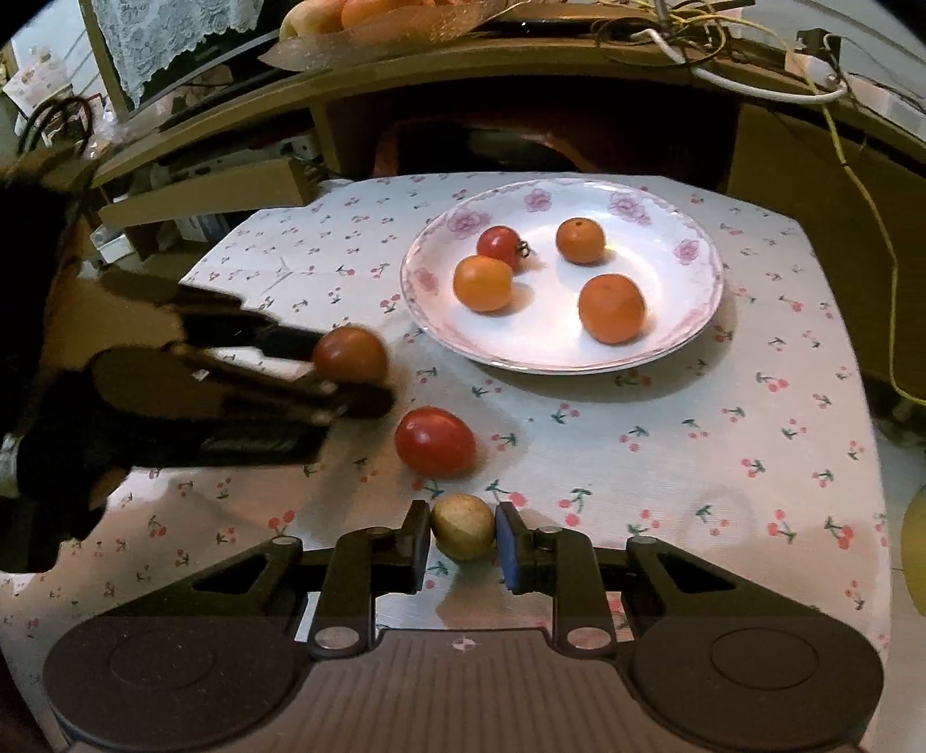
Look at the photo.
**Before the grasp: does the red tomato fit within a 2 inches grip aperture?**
yes

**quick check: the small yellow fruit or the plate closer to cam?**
the small yellow fruit

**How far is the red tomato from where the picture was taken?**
around 6.9 inches

